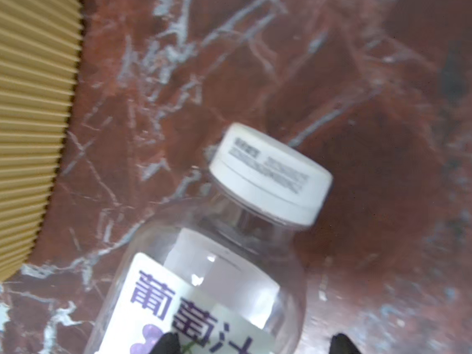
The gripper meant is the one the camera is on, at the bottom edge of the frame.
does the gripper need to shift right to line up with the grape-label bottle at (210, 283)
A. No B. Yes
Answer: A. No
